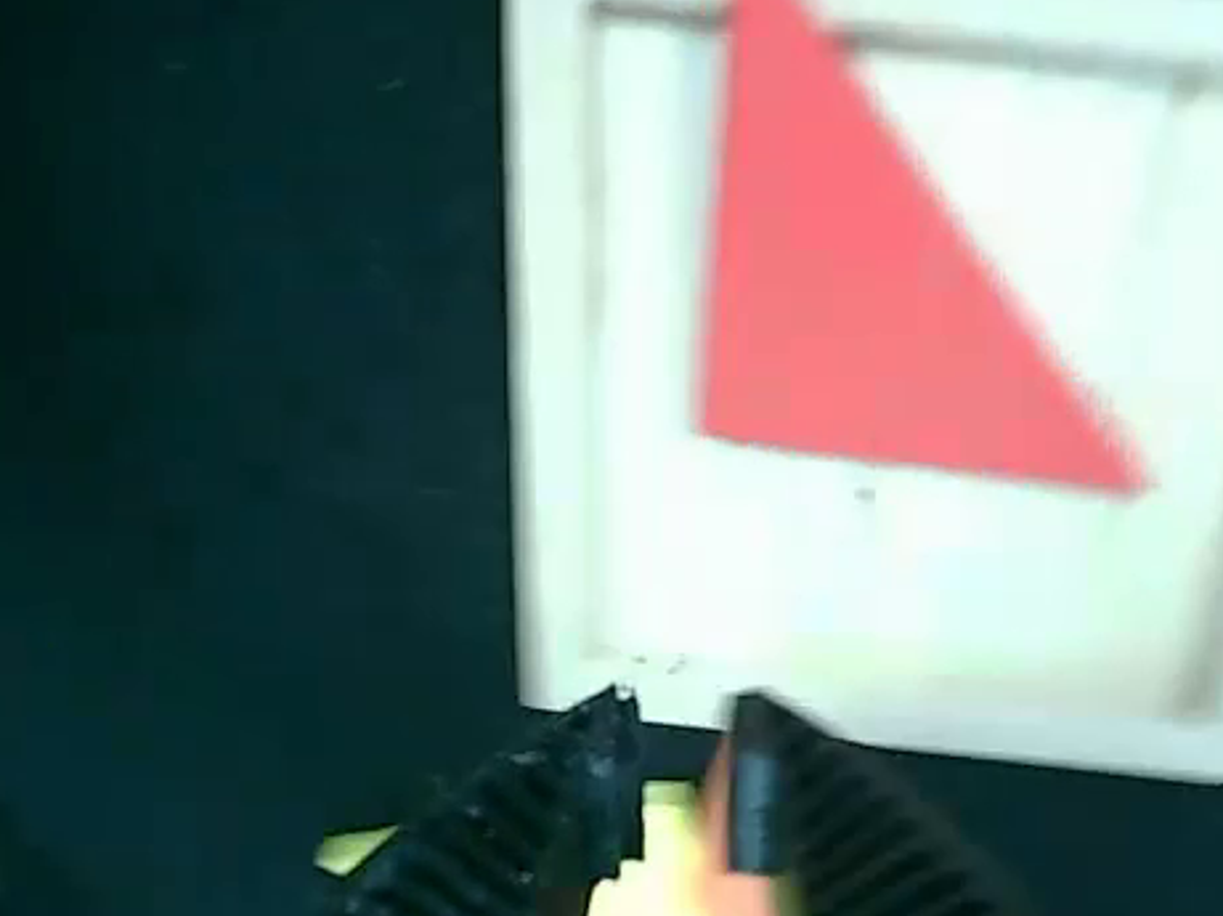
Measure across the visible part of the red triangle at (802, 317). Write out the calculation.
Physical size ≈ 4.4 cm
Edges: (701, 391), (948, 213)
Apparent size = √((948 - 701)² + (391 - 213)²) = 304 px
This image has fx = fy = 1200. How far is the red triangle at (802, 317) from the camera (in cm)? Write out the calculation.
Depth = focal length × physical size / apparent size = 1200 × 4.4 / 304 = 17.4 cm
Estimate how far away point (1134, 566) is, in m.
0.199
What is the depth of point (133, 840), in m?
0.229
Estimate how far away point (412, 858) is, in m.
0.102
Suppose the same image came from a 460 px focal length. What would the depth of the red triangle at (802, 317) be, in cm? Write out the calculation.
Depth = focal length × physical size / apparent size = 460 × 4.4 / 304 = 6.7 cm
